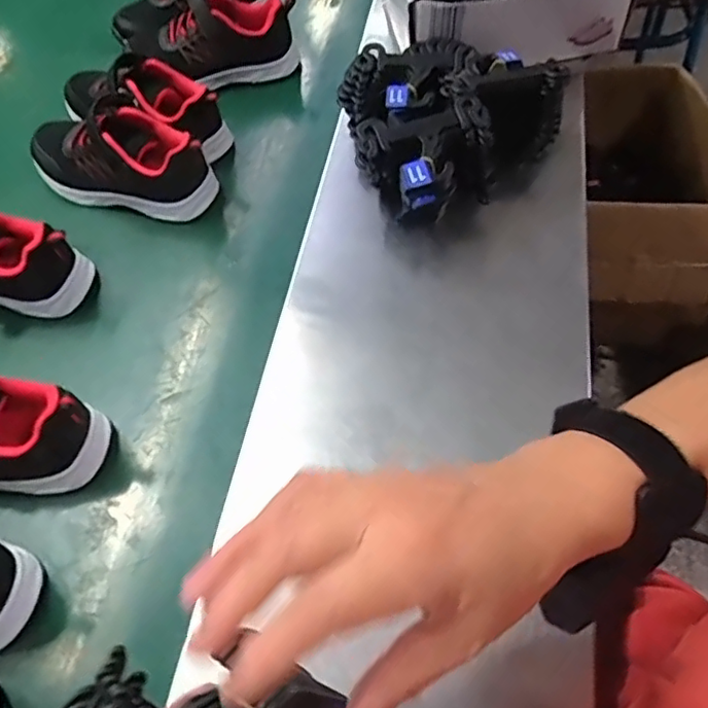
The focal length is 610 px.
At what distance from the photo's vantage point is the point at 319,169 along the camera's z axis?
58.7 centimetres

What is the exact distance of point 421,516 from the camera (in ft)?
0.706

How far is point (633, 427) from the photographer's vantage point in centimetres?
25.7

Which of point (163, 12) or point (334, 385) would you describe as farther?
point (163, 12)

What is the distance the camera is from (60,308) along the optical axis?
0.542 m

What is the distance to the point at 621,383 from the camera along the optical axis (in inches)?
49.28

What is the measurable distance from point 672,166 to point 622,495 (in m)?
1.124

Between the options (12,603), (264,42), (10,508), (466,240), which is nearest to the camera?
(12,603)

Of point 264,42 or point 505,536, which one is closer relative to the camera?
point 505,536

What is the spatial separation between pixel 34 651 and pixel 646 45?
1509 mm

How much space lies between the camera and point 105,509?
44.4 cm

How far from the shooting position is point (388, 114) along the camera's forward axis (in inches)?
21.23

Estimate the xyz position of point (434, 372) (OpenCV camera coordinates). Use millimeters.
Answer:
(61, 14, 461)

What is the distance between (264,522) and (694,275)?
88.9cm

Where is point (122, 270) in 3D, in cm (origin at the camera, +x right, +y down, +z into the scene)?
(-21.6, -7.8, 56.7)

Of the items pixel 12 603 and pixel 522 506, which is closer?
pixel 522 506

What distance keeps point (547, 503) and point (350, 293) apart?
29.7 centimetres

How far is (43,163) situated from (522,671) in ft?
1.992

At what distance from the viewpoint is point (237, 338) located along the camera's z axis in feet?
1.656

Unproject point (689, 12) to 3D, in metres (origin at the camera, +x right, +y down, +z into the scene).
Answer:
(0.734, -0.745, 1.328)

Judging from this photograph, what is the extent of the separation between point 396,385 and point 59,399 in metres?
0.236

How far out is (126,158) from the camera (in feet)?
1.812

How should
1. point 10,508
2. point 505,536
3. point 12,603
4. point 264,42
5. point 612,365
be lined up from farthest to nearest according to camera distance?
1. point 612,365
2. point 264,42
3. point 10,508
4. point 12,603
5. point 505,536
